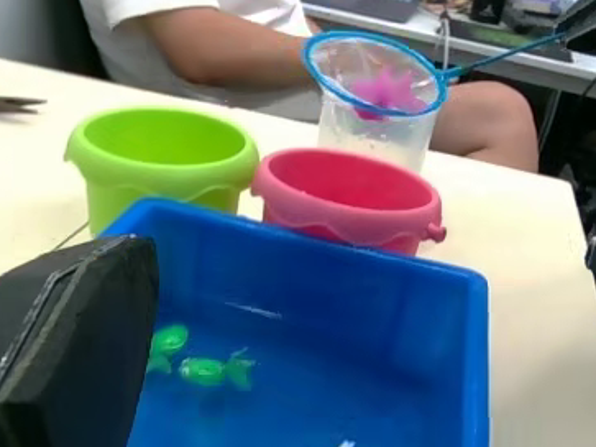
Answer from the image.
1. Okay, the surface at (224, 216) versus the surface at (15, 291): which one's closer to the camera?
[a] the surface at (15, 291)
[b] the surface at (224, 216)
[a] the surface at (15, 291)
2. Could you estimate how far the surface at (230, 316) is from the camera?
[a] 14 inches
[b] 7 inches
[a] 14 inches
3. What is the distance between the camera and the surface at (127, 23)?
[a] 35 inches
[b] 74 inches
[a] 35 inches
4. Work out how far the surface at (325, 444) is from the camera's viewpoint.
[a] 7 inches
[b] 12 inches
[b] 12 inches
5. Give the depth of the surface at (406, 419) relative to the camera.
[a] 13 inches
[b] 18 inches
[a] 13 inches
